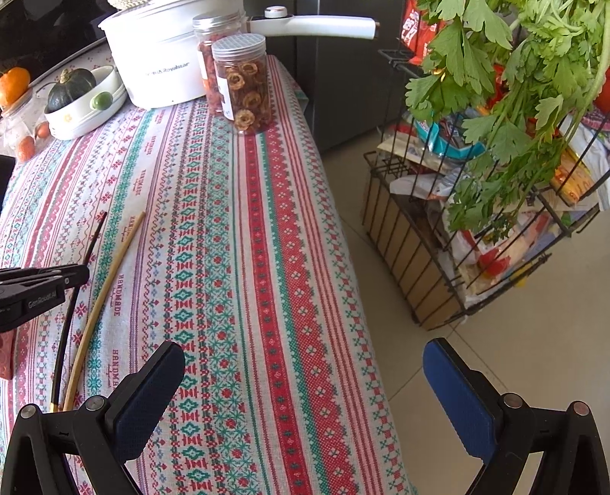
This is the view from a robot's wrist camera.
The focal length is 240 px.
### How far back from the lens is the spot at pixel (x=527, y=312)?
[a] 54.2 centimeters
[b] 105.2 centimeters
[a]

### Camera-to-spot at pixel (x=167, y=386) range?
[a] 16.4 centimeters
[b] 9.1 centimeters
[b]

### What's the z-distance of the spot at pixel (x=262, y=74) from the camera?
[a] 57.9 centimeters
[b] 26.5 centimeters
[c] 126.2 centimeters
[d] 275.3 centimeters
[b]

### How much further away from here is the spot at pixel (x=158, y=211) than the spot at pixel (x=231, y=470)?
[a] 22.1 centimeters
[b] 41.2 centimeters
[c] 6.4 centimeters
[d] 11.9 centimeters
[d]

